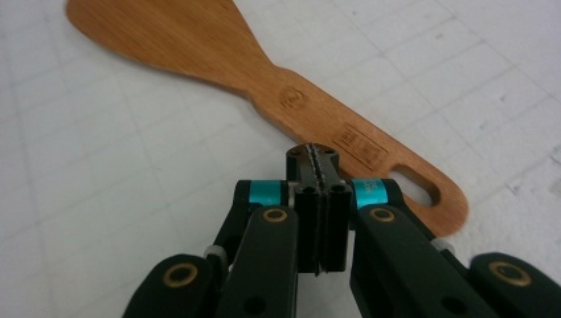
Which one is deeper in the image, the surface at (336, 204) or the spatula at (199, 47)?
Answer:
The spatula at (199, 47) lies farther out.
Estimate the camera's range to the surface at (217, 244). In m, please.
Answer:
Roughly 0.069m.
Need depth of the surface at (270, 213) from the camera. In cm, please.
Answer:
Depth: 6.9cm.
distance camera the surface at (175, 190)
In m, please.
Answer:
I'd say 0.116m.
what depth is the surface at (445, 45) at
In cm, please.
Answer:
The camera is 14.0cm from the surface at (445, 45).
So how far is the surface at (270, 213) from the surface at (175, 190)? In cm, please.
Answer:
Roughly 6.2cm.
